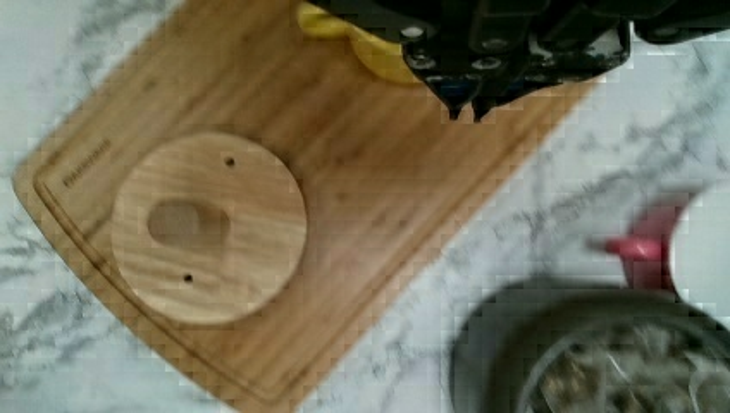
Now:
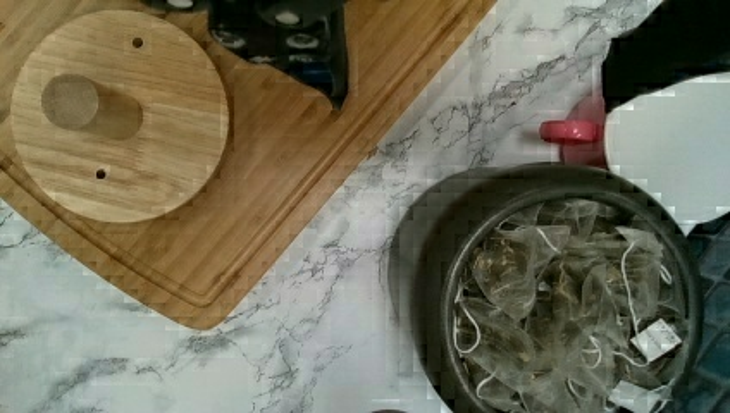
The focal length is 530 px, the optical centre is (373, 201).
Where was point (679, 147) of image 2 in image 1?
out of view
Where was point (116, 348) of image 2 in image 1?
out of view
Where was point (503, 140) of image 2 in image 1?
[566, 248]
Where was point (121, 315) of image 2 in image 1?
[191, 407]
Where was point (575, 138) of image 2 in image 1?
[642, 258]
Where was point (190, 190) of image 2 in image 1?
[267, 294]
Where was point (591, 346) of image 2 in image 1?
out of view
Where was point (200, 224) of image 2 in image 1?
[273, 325]
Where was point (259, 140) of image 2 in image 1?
[330, 246]
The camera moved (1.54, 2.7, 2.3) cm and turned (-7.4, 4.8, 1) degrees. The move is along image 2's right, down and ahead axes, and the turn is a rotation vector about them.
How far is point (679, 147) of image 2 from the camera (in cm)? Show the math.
Same point in image 1: out of view, so can't triangulate
Depth ~ 33.5 cm
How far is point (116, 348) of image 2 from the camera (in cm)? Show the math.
Same point in image 1: out of view, so can't triangulate
Depth ~ 39.6 cm
